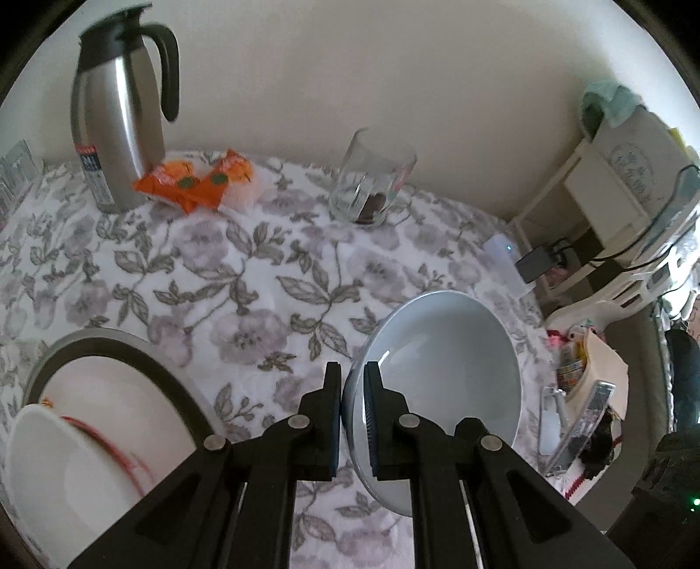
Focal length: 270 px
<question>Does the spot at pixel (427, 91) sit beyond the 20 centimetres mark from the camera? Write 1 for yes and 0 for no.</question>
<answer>1</answer>
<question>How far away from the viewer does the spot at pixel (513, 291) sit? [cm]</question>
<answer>39.7 centimetres.</answer>
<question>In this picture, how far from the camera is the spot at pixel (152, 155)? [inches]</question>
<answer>Depth: 9.4 inches.</answer>
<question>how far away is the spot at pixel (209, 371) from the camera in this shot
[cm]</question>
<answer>It's about 21.8 centimetres away.</answer>
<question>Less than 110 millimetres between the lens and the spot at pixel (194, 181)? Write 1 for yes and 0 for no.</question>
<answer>0</answer>
